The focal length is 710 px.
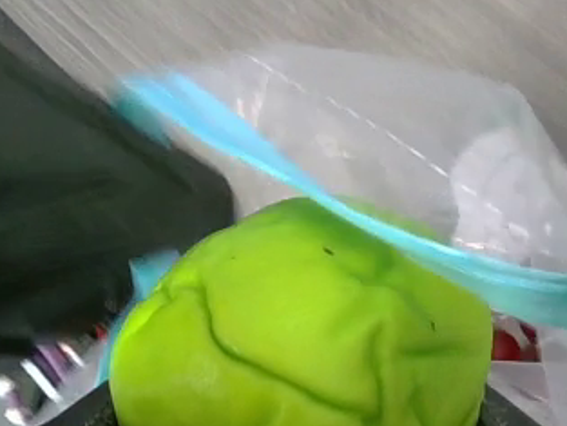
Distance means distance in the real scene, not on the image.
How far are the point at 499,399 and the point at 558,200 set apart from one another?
0.202m

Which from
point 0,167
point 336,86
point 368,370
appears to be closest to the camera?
point 368,370

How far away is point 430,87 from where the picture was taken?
327mm

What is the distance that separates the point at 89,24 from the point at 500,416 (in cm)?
37.3

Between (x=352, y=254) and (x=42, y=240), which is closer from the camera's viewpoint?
(x=352, y=254)

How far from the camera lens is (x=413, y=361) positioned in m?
0.100

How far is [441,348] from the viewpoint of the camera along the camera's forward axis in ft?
0.342

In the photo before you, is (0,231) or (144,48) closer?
(0,231)

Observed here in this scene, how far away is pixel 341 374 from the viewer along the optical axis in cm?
9.5

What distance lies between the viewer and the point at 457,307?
112 mm

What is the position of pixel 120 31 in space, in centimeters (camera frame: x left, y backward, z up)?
(9.0, -41.3, 9.9)

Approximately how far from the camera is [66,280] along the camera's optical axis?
0.546 feet

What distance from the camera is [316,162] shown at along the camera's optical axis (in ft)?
1.161

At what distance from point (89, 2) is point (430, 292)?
1.197ft

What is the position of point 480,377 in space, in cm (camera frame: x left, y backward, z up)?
(-3.2, -11.1, -2.7)

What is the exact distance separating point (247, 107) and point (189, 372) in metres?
0.281

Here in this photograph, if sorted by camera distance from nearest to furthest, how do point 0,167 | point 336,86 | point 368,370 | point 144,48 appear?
point 368,370
point 0,167
point 336,86
point 144,48

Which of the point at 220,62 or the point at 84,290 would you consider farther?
the point at 220,62

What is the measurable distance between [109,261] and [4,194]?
2.9cm

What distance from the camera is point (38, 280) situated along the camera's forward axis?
163 mm

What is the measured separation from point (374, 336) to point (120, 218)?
8.7cm

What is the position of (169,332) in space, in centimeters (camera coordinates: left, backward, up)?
(1.7, -10.6, -1.8)

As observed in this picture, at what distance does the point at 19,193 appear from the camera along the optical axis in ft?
0.505
